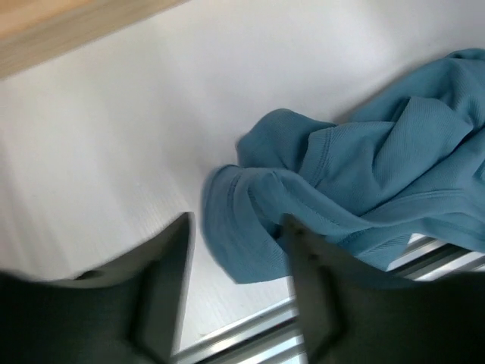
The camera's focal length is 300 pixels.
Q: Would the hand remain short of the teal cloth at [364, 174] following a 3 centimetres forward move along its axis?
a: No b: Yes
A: b
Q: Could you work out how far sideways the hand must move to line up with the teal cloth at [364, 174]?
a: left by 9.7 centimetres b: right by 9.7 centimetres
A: b
